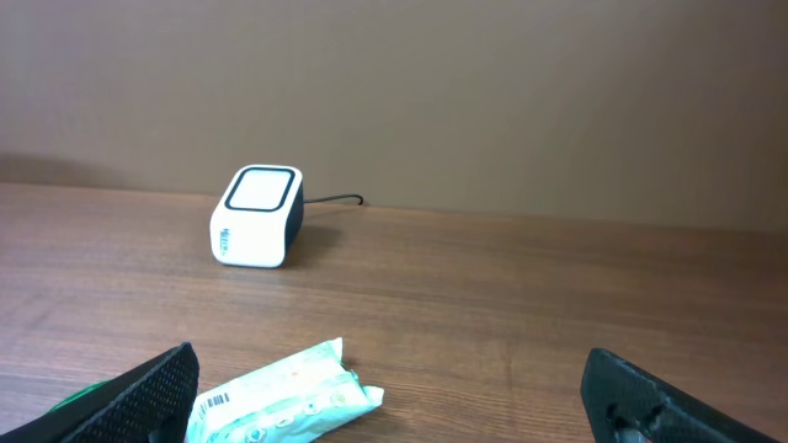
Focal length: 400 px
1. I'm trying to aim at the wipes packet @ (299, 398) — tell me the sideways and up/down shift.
left: 2.4in, down: 5.7in
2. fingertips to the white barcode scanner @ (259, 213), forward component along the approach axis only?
13.5in
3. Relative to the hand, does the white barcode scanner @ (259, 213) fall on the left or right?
left
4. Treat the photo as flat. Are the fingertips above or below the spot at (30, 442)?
above
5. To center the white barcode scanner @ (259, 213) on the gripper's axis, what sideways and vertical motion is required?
left: 6.0in, down: 4.3in
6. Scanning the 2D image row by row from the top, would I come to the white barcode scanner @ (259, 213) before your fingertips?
yes
